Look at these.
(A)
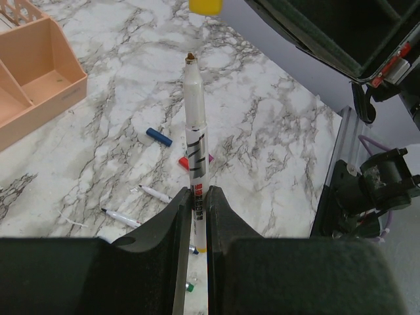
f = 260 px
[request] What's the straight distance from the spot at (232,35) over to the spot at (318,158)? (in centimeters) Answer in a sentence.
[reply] It comes to 36.0 cm.
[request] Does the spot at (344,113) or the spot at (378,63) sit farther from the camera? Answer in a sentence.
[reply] The spot at (344,113) is the more distant one.
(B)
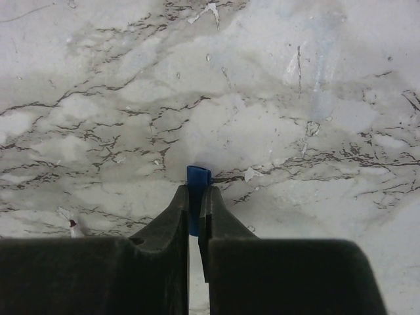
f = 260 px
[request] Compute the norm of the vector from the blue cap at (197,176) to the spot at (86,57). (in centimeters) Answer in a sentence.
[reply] The distance is about 8.8 cm.
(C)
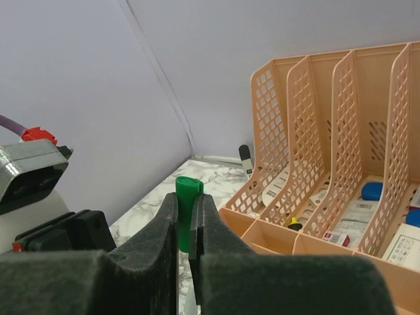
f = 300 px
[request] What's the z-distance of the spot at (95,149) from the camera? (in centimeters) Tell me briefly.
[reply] Approximately 77.6 cm.
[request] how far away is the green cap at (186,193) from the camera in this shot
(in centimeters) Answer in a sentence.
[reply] The green cap at (186,193) sits about 13.9 cm away.
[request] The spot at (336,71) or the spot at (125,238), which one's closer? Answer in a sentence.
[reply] The closer one is the spot at (336,71).
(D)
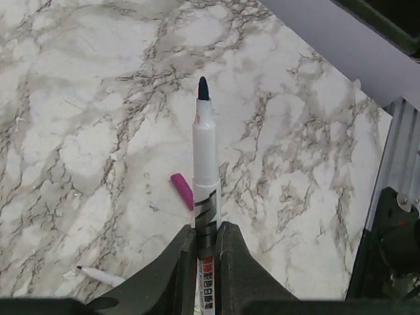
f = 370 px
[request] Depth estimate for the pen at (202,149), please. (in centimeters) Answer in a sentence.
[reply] I'd estimate 13.0 cm.
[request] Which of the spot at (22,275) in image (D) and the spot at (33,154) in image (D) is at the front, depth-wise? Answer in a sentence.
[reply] That's the spot at (22,275) in image (D).
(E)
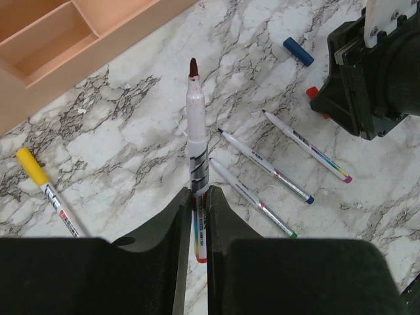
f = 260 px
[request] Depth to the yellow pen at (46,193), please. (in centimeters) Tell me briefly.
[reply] 25.4 cm from the camera.
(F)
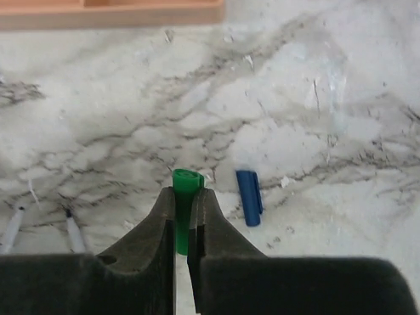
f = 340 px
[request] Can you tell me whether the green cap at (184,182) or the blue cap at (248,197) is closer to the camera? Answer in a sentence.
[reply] It's the green cap.
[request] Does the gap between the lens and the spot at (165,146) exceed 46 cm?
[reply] No
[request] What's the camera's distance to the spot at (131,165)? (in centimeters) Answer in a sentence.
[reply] It's 24.9 cm away.
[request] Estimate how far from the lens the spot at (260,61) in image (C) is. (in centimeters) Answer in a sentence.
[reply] I'd estimate 63.9 cm.
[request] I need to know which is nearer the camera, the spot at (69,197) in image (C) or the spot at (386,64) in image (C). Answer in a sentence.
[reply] The spot at (386,64) in image (C) is nearer.
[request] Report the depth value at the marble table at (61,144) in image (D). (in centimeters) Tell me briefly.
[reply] Roughly 36.2 cm.
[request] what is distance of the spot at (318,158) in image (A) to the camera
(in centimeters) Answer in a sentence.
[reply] I'd estimate 54.6 cm.
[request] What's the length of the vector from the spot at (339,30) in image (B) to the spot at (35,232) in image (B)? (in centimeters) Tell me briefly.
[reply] 22.1 cm or so.
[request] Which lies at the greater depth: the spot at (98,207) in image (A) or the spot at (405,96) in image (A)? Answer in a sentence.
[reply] The more distant is the spot at (98,207) in image (A).
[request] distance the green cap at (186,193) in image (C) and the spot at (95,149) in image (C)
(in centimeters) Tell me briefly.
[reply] Looks like 70.1 cm.
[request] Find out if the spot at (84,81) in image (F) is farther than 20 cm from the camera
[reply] Yes
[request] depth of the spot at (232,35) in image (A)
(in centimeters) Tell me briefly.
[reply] Somewhere near 62.9 cm.
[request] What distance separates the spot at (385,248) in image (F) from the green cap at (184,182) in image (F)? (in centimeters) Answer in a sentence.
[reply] I get 18.4 cm.
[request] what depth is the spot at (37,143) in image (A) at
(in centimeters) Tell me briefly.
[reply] About 32.3 cm.
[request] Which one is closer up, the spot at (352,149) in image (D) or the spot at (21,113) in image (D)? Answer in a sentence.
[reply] The spot at (21,113) in image (D) is closest.
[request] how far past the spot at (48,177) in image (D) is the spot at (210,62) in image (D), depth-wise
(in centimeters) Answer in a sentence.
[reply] My estimate is 15.5 cm.
